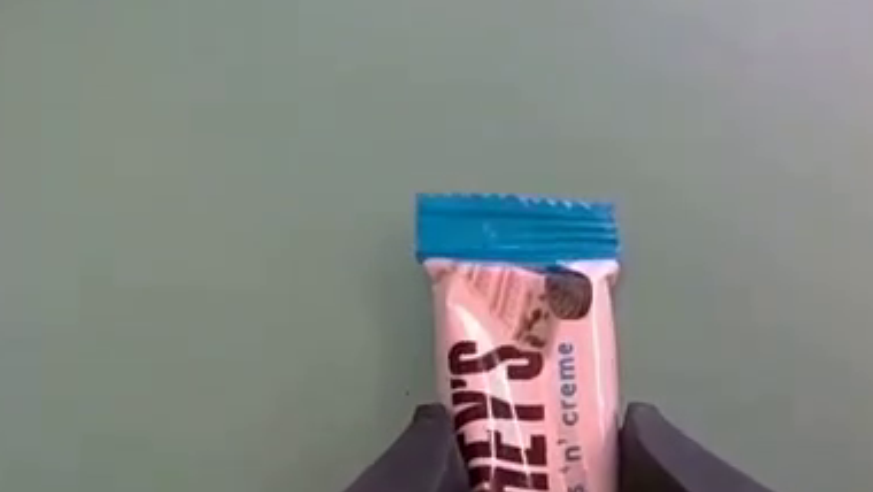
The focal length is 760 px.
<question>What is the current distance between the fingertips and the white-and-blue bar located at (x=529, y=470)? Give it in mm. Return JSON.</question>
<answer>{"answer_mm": 11}</answer>
